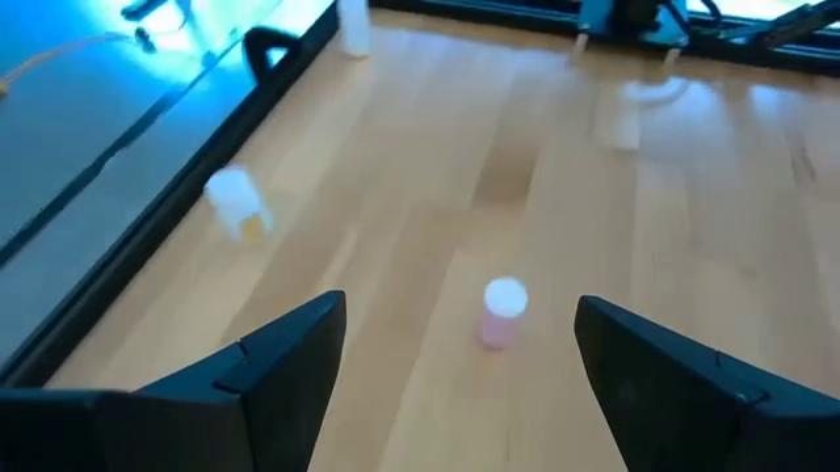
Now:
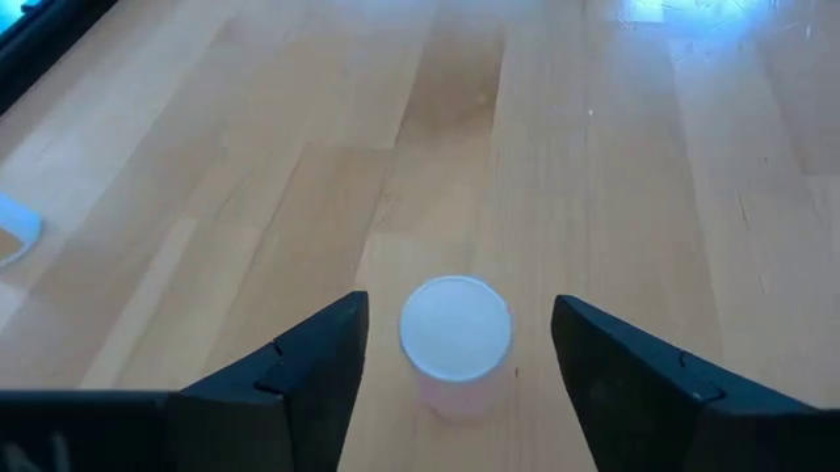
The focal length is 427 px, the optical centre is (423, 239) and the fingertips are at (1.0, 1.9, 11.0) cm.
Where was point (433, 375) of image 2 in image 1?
[497, 315]
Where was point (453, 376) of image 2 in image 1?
[505, 317]
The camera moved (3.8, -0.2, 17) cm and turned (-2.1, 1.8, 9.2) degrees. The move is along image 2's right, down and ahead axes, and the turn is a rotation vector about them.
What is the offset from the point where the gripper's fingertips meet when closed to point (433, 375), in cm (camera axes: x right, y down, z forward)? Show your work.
Match in image 1: (497, 315)
Lens distortion: small
With the camera's turn undone = (497, 315) rotated by (2.1, -1.8, -9.2) degrees = (493, 287)
Shift in y = 287 - 375 = -88 px
Pixels from centre = 287 - 239 = 48 px
Depth = (focal length * move down - pixels from centre * move ahead) / shift = (427 * (-0.2) - 48 * 17) / (-88) = (-85.4 - 816) / (-88) = -901.4 / (-88) = 10.2 cm
Right of the camera = (x - centre x) * depth / focal length = (433 - 423) * 10.2 / 427 = 0.2 cm
Down from the camera = (y - centre y) * depth / focal length = (375 - 239) * 10.2 / 427 = 3.2 cm
Offset = (right, down, depth) - fingertips = (0.2, 3.2, 10.2) - (1.0, 1.9, 11.0) = (-0.8, 1.3, -0.8) cm
Between the fingers? maybe
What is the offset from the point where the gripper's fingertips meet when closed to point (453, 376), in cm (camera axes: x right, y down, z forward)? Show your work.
Match in image 1: (505, 317)
Lens distortion: small
With the camera's turn undone = (505, 317) rotated by (2.1, -1.8, -9.2) degrees = (501, 288)
Shift in y = 288 - 376 = -88 px
Pixels from centre = 288 - 239 = 49 px
Depth = (focal length * move down - pixels from centre * move ahead) / shift = (427 * (-0.2) - 49 * 17) / (-88) = (-85.4 - 833) / (-88) = -918.4 / (-88) = 10.4 cm
Right of the camera = (x - centre x) * depth / focal length = (453 - 423) * 10.4 / 427 = 0.7 cm
Down from the camera = (y - centre y) * depth / focal length = (376 - 239) * 10.4 / 427 = 3.3 cm
Offset = (right, down, depth) - fingertips = (0.7, 3.3, 10.4) - (1.0, 1.9, 11.0) = (-0.3, 1.4, -0.6) cm
Between the fingers? maybe
